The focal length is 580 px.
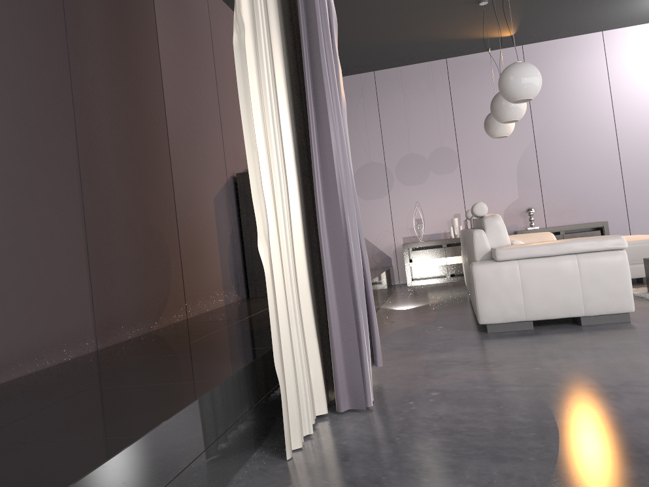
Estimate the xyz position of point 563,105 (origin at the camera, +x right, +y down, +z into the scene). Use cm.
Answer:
(313, -181, 752)

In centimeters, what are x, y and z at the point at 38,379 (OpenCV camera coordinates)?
(-111, 53, 227)

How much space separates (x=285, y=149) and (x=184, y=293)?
1.85 meters

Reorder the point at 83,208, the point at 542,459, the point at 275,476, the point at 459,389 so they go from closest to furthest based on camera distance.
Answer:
the point at 542,459 → the point at 275,476 → the point at 459,389 → the point at 83,208

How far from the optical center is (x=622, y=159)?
291 inches

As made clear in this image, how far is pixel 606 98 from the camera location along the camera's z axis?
291 inches

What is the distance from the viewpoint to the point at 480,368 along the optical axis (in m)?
2.86

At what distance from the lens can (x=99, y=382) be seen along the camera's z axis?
6.78 feet

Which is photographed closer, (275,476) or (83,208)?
(275,476)

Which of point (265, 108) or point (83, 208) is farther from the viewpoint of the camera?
point (83, 208)

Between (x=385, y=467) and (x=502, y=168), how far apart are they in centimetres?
652

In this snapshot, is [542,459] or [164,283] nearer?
[542,459]

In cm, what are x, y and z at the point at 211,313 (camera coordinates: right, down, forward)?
(-78, 48, 404)

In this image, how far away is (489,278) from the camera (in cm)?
369

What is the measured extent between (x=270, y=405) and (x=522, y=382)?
1096mm

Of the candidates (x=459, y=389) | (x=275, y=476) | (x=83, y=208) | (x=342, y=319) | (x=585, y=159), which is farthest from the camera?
(x=585, y=159)

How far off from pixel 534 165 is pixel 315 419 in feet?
20.4

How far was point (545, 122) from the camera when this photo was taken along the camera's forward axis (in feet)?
24.8

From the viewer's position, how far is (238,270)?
192 inches

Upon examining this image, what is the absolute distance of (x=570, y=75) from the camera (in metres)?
7.49

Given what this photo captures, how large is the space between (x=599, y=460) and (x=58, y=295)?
2244mm

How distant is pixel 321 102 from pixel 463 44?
5.60 meters

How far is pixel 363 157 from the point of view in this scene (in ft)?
26.5
